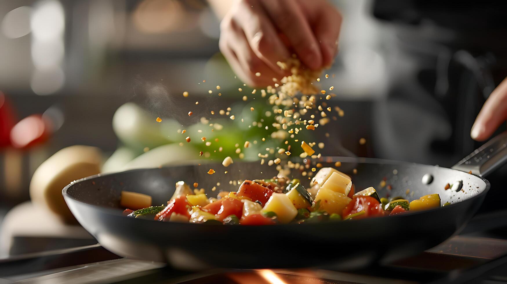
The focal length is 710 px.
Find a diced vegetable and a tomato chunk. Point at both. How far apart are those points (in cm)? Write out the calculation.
Diced vegetable: pixel (331, 200), depth ≈ 48.9 cm
Tomato chunk: pixel (363, 206), depth ≈ 46.5 cm
Offset across the image ≈ 1.8 cm
Depth offset = 48.9 − 46.5 = 2.4 cm
Distance = √(offset across the image² + depth offset²) = √(1.8² + 2.4²) = 3.0 cm
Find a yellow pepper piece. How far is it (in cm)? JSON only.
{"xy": [426, 203], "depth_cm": 48.4}
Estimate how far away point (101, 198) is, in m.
0.509
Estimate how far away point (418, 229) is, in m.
0.394
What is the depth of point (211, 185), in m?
0.574
